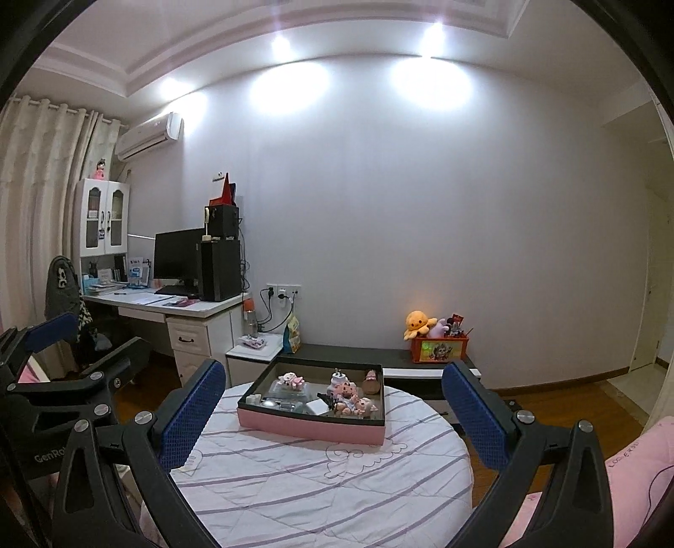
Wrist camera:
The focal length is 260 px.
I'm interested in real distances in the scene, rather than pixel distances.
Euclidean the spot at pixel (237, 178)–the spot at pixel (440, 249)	1.4 metres
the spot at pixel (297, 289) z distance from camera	1.6 metres
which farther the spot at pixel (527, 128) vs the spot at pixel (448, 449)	the spot at pixel (527, 128)
